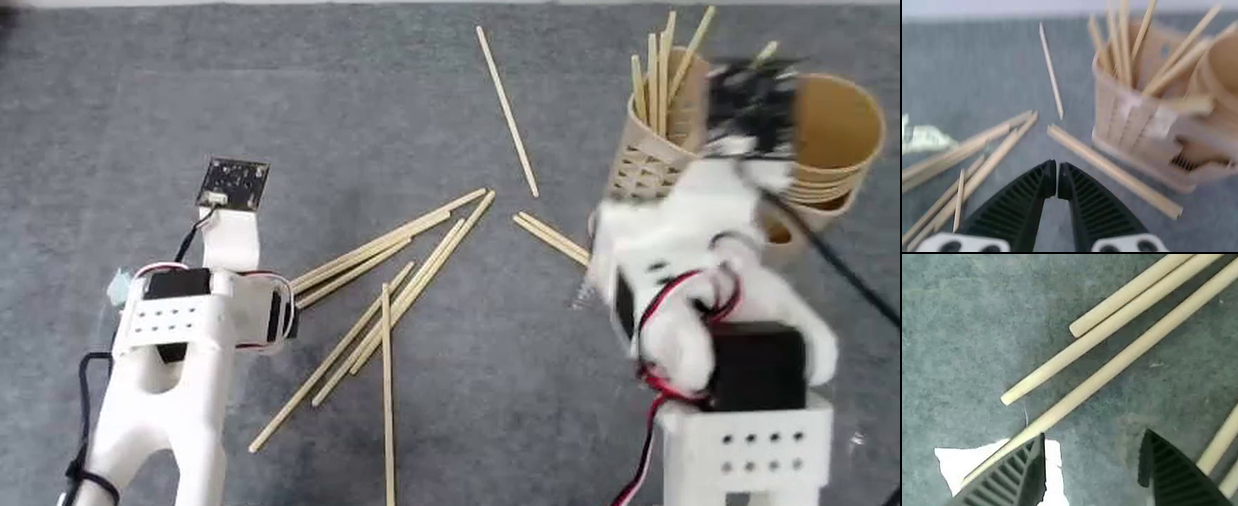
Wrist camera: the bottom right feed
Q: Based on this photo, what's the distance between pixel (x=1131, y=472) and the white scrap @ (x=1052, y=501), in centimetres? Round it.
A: About 3 cm apart.
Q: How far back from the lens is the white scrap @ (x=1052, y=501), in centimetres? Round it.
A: The depth is 15 cm.
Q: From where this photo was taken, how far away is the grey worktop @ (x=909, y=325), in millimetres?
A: Roughly 125 mm from the viewpoint.
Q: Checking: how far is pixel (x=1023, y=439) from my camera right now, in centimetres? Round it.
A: It's about 14 cm away.
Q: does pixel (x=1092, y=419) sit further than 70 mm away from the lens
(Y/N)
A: Y.
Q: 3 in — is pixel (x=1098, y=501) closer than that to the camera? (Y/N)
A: N.
